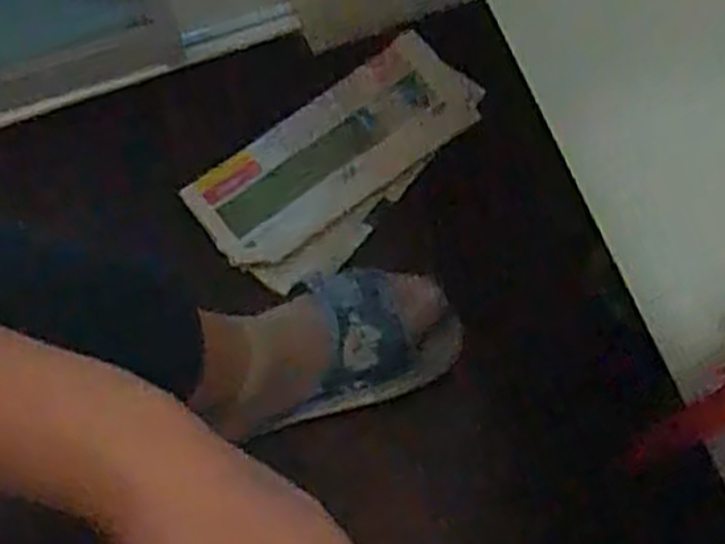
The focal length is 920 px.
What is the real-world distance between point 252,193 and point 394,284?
0.168 meters

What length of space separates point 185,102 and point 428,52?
246 millimetres

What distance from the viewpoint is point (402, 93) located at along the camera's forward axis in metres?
0.890

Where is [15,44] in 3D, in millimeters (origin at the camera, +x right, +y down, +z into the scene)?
(-301, -197, 798)

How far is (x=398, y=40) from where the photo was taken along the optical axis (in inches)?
36.28

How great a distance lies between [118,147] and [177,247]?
0.522 feet

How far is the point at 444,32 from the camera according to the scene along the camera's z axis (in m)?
0.920

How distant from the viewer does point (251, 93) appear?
937 millimetres

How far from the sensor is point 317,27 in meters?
0.918

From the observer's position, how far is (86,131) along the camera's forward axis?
894 mm

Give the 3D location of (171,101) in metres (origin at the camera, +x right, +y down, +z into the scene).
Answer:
(-0.188, -0.168, 0.906)

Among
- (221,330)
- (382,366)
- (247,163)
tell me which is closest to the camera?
(221,330)

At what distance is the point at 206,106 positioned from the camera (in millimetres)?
926

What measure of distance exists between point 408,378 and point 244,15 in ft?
1.273

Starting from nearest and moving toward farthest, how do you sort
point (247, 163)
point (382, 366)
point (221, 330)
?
1. point (221, 330)
2. point (382, 366)
3. point (247, 163)

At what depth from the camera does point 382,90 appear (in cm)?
88.5

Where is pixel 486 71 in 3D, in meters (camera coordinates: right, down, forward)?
(0.123, -0.198, 0.914)

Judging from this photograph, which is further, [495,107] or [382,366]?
[495,107]

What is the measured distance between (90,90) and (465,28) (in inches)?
14.51

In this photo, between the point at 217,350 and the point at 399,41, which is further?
the point at 399,41

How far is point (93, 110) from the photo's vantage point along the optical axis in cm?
88.4

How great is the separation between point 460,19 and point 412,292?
1.030 ft

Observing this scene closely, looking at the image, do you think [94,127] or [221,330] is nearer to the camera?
[221,330]
